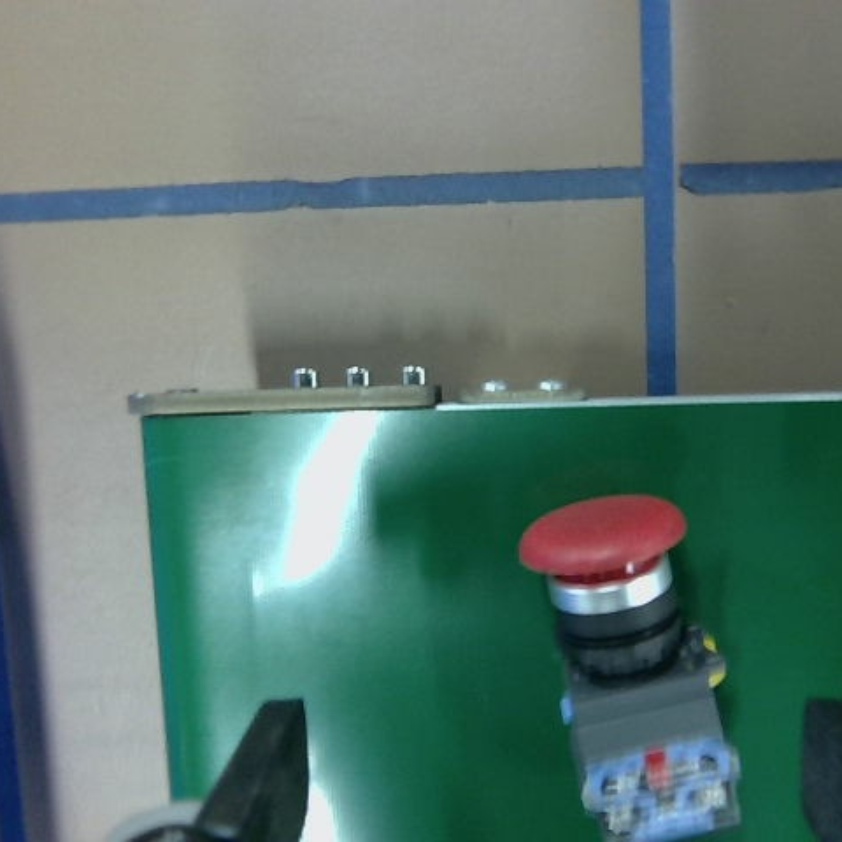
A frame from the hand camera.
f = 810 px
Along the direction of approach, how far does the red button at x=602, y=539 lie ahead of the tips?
Around 4.6 cm to go.

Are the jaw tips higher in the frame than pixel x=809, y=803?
Yes.

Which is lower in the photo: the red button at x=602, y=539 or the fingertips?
The fingertips are lower in the photo.

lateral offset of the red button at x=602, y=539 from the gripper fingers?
About 1.3 cm right.

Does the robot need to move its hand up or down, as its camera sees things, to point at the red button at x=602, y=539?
Looks like up.

